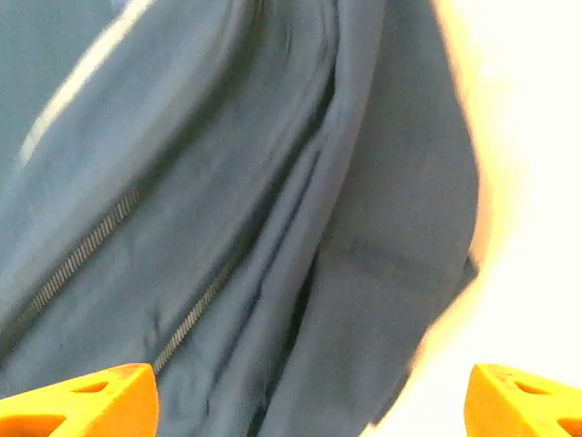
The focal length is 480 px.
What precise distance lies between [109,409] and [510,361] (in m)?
0.143

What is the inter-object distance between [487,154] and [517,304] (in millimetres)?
59

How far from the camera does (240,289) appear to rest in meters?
0.165

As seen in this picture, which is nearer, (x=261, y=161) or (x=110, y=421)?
(x=110, y=421)

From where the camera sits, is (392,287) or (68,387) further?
(392,287)

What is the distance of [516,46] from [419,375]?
0.138 m

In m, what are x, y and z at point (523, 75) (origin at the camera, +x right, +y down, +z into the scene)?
(0.093, -0.057, 0.185)

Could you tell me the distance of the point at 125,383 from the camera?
0.270 ft

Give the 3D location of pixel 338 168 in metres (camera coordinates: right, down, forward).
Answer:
(0.016, -0.016, 0.156)

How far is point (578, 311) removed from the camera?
0.160 m

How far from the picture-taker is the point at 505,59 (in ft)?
0.624

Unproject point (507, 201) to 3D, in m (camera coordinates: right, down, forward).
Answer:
(0.083, -0.007, 0.179)

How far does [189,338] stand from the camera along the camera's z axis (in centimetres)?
17.1

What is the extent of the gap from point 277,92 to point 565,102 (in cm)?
11.0

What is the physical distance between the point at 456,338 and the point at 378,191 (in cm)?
6.5

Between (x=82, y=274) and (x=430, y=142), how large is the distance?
134mm

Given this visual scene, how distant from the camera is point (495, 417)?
8.0cm

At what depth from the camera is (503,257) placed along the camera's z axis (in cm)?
17.6

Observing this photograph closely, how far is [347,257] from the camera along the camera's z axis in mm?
169

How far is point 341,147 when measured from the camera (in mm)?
155

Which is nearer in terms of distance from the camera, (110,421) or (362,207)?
(110,421)
